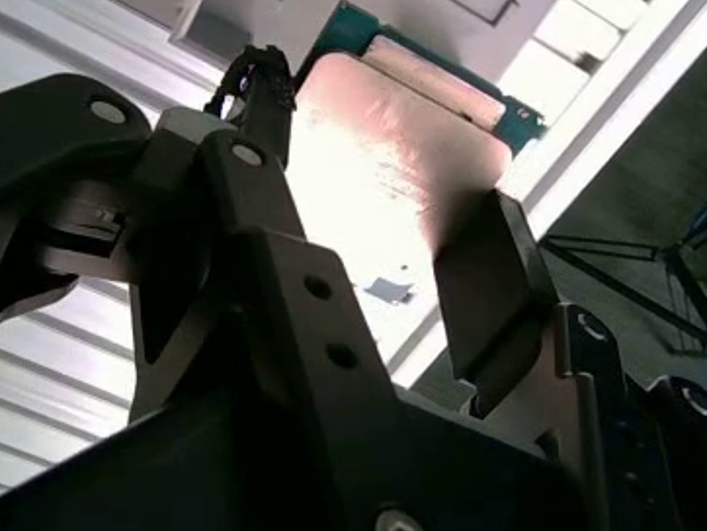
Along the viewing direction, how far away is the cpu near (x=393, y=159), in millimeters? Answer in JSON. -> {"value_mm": 145}
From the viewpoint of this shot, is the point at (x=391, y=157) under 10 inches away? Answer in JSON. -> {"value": true}
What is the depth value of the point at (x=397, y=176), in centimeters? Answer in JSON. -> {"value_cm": 14.8}
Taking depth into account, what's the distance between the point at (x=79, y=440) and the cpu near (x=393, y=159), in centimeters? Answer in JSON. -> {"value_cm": 42.0}
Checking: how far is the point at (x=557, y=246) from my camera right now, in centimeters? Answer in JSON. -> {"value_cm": 126.6}
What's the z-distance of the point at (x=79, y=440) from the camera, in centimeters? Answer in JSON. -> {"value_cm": 49.9}
